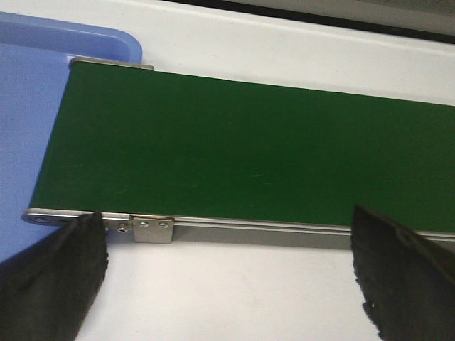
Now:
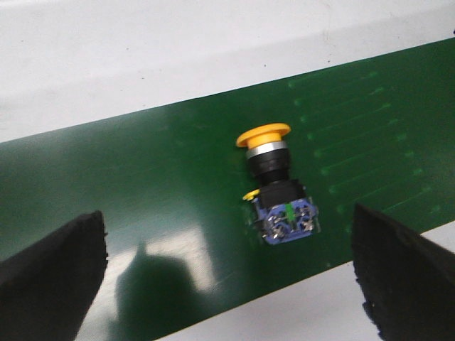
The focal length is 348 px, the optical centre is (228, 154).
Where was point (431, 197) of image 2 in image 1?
out of view
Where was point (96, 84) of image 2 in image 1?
[316, 83]
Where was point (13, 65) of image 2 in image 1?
[266, 58]
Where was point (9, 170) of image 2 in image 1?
[290, 102]
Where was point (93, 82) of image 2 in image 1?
[314, 82]
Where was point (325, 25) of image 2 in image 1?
out of view
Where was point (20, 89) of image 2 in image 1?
[268, 72]
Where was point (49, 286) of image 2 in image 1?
on the gripper
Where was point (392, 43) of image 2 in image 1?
out of view
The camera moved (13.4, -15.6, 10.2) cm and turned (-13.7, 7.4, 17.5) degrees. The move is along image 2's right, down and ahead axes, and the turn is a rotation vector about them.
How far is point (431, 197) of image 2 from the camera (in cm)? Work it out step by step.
Same point in image 1: out of view, so can't triangulate
Depth ~ 26.1 cm
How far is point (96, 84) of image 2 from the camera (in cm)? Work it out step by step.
Same point in image 1: (316, 83)
Lens distortion: small
Without the rotation = (316, 83) rotated by (13.7, -7.4, -17.5) degrees = (235, -25)
Disparity in x = 235 - 96 = 139 px
Pixels from centre = 235 - 228 = 7 px
Depth = (focal length * move right - pixels from centre * move ahead) / disparity = (348 * 13.4 - 7 * 10.2) / 139 = (4663.2 - 71.4) / 139 = 4591.8 / 139 = 33.0 cm
